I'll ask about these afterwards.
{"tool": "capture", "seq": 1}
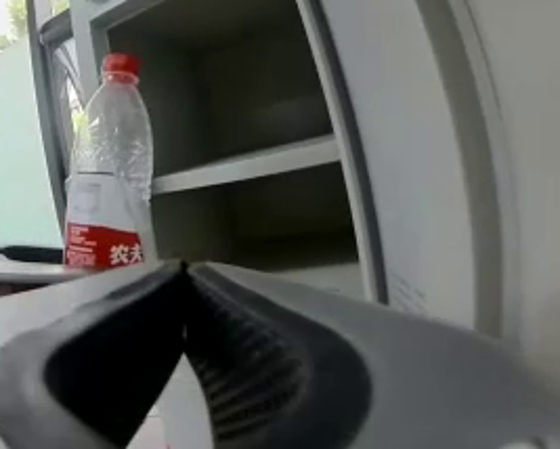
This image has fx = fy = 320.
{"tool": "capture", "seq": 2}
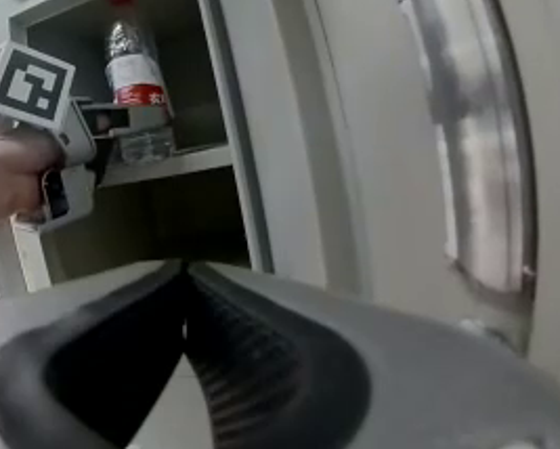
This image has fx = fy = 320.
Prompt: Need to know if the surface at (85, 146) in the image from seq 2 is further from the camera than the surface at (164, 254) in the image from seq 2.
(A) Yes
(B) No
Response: B

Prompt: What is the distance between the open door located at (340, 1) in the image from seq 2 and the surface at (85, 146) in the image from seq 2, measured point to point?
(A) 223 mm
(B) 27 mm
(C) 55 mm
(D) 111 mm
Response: A

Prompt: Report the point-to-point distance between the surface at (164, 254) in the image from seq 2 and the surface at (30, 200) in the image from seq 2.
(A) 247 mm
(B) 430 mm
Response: B

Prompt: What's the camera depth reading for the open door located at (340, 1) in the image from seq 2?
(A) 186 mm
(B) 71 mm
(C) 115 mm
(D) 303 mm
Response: C

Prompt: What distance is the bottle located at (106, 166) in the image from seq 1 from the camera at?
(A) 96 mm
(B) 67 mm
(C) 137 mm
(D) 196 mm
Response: D

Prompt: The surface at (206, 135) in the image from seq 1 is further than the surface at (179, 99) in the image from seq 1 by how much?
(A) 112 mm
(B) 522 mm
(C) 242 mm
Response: A

